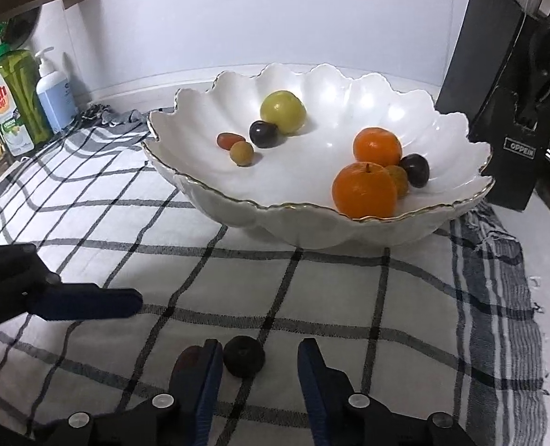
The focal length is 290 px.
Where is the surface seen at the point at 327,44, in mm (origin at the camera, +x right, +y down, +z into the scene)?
(74, -248, 337)

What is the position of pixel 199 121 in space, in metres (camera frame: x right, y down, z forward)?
(-0.074, -0.105, 0.273)

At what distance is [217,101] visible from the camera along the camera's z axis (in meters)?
0.291

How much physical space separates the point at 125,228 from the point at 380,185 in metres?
0.201

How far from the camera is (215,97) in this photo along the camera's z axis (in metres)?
0.290

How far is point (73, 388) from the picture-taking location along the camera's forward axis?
0.120m

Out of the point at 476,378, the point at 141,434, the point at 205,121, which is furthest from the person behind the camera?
the point at 205,121

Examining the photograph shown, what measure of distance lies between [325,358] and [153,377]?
0.313 ft

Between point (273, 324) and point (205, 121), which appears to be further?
point (205, 121)

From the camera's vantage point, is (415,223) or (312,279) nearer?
(415,223)

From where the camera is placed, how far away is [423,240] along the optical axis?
0.650 ft

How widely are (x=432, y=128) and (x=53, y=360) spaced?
37.3 centimetres

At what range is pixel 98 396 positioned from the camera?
0.119 meters

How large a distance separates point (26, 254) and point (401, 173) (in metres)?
0.253

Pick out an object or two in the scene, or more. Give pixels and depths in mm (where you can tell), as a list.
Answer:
- green dish-soap bottle (15, 102)
- small red oblong fruit (231, 140): 270 mm
- blue pump bottle (55, 93): 351 mm
- black knife block (503, 102)
- yellow-green round fruit (282, 112): 278 mm
- dark round wrinkled fruit (244, 355): 131 mm

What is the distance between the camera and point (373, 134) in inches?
9.23

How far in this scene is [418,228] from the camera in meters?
0.138

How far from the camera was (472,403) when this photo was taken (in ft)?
0.359
